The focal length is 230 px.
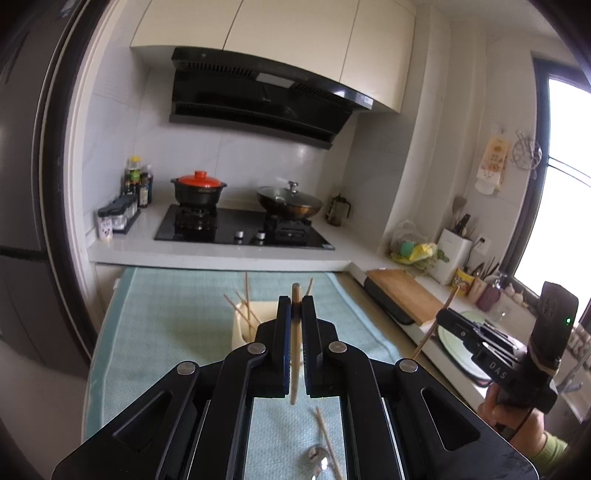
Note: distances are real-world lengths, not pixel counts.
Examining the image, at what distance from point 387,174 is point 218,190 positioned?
2.697 ft

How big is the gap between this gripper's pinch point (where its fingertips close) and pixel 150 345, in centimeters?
47.7

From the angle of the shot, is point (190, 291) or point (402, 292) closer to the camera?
point (190, 291)

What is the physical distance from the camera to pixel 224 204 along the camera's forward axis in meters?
1.237

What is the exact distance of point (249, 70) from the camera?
70.7 cm

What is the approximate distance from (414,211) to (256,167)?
900 millimetres

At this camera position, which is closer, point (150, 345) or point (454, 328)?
point (454, 328)

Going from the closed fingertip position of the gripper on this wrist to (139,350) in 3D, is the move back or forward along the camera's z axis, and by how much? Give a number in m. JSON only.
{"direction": "forward", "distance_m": 0.255}

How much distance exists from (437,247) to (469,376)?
27.75 inches

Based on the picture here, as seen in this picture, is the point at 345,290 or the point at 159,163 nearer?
the point at 345,290

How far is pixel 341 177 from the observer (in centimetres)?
142.8

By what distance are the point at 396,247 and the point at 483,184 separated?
0.584 meters

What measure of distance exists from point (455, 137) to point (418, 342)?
96.9 centimetres

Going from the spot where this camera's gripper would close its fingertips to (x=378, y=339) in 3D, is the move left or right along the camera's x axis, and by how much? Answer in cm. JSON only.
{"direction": "right", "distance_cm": 25.7}

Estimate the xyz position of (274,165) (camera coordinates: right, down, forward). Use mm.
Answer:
(-109, -450, 1254)

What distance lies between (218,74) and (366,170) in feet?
3.047

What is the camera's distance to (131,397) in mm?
278

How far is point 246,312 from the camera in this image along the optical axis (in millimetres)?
458

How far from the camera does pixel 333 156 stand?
4.412 feet

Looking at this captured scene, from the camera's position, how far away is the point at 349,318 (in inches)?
27.23

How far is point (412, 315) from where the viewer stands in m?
0.631

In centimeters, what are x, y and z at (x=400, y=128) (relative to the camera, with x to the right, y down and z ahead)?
(53.9, -58.6, 95.8)

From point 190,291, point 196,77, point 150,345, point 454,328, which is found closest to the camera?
point 454,328

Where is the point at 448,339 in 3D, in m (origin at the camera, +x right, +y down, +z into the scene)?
(0.473, 0.290, 0.537)

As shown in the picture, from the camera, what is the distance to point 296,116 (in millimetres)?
1017

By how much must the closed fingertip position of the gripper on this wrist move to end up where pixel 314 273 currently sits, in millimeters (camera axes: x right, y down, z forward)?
(83, 80, 759)

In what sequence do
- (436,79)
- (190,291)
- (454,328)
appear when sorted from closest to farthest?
(454,328), (190,291), (436,79)
